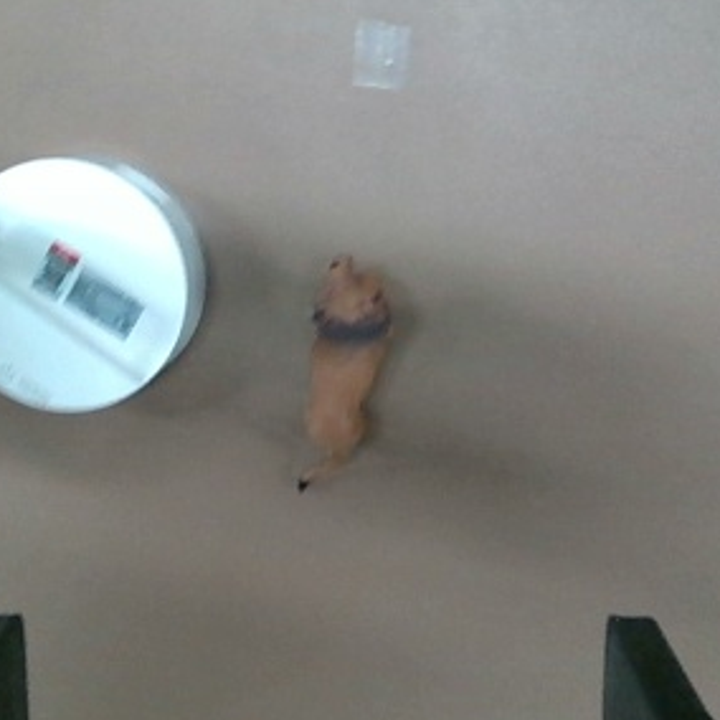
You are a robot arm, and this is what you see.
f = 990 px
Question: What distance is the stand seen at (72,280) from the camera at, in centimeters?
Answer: 46.0 cm.

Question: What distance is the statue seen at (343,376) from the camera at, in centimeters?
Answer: 42.5 cm.

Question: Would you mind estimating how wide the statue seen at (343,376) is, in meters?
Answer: 0.030 m.

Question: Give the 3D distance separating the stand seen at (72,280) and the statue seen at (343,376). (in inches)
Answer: 5.5 in.

